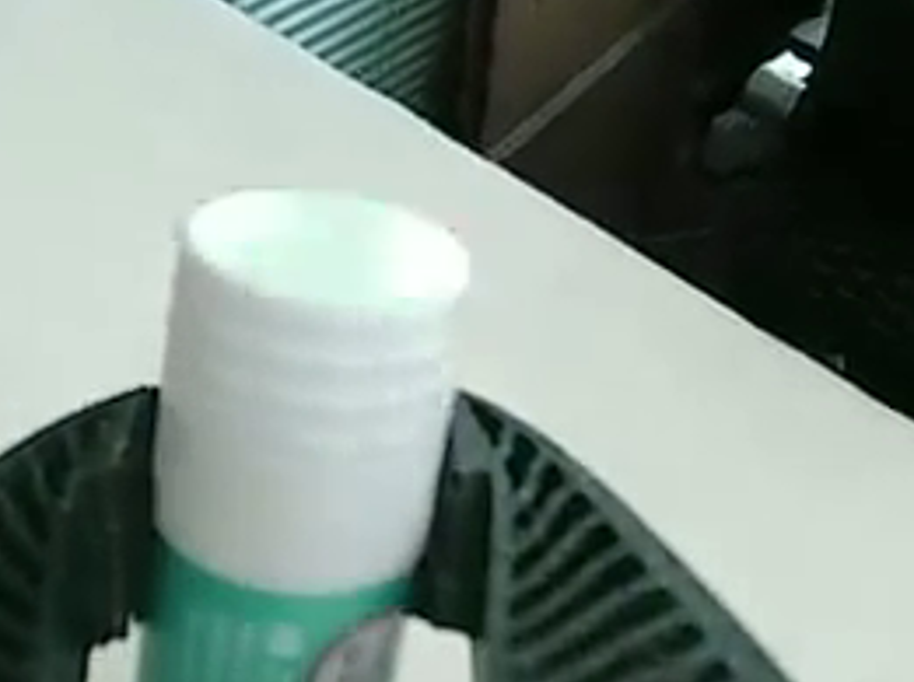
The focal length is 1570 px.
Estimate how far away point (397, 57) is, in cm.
127.9
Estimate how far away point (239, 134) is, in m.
0.549
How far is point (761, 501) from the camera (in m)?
0.454
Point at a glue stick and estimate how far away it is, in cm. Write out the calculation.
Location: (306, 368)
Edges: (152, 601), (399, 630)
Apparent size = √((399 − 152)² + (630 − 601)²) = 249 px
Actual size ≈ 2.0 cm
Depth = focal length × actual size / apparent size = 1570 × 2.0 / 249 = 12.6 cm
